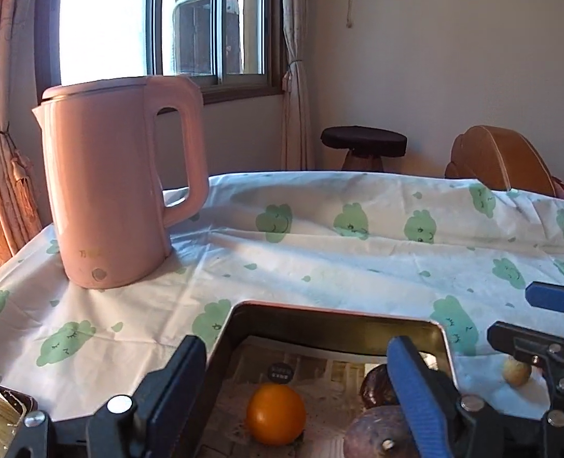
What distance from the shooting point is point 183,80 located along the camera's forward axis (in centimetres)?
28.9

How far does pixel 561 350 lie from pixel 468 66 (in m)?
2.552

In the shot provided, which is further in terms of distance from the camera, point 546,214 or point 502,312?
point 546,214

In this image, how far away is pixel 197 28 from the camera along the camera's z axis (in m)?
1.465

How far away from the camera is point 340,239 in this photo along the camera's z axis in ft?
1.222

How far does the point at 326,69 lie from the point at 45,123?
98.14 inches

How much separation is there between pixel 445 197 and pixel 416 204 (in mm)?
50

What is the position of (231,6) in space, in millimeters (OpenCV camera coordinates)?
(-336, -1445, 1663)

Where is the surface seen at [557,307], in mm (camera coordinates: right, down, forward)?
(184, 48, 147)

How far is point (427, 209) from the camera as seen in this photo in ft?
1.293

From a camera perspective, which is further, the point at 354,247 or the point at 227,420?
the point at 354,247

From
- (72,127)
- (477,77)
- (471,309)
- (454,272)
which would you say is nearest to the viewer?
(72,127)

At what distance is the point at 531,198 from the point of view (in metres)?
0.403

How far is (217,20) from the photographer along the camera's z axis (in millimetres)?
1515

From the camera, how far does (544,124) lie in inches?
69.27

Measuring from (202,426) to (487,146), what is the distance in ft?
5.395

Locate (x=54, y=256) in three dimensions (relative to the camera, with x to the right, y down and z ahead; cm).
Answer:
(-28.5, 2.7, 32.1)

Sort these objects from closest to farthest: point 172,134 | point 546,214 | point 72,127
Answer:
point 72,127
point 546,214
point 172,134

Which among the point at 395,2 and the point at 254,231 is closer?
the point at 254,231

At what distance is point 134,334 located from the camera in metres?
0.244

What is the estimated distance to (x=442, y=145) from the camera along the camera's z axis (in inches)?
87.79

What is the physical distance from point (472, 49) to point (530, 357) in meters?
2.583

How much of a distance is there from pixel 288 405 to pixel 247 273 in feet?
0.592
